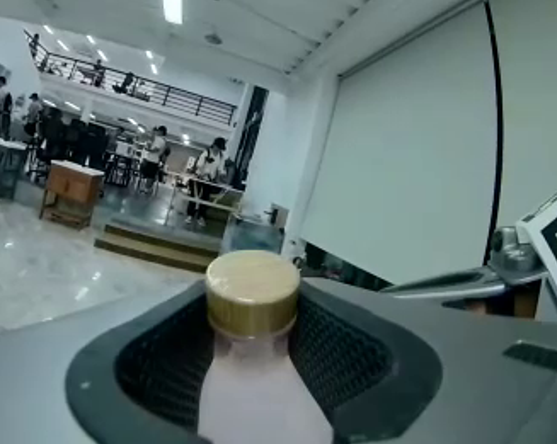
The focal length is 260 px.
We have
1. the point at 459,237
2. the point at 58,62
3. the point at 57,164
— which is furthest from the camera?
the point at 58,62

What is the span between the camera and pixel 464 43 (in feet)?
3.807

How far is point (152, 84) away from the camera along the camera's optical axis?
154.75 inches

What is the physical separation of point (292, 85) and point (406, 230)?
8.604ft

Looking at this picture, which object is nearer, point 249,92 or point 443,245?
point 443,245

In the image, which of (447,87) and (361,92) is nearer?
(447,87)

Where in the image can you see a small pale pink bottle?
(256,421)

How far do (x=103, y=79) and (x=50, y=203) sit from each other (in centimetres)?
273.2

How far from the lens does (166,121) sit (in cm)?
417.9

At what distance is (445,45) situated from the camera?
1.289m

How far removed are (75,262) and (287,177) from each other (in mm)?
2300

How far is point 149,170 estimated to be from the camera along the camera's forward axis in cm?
401.7

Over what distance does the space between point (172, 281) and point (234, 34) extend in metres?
2.844

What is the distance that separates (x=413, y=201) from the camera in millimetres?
1541

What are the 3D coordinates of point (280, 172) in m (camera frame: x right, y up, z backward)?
(0.027, 0.593, -3.088)

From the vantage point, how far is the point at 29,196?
2.530m

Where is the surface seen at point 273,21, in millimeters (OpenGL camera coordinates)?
(-1, 2020, -2100)

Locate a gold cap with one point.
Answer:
[252,293]

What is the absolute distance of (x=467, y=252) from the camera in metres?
1.196
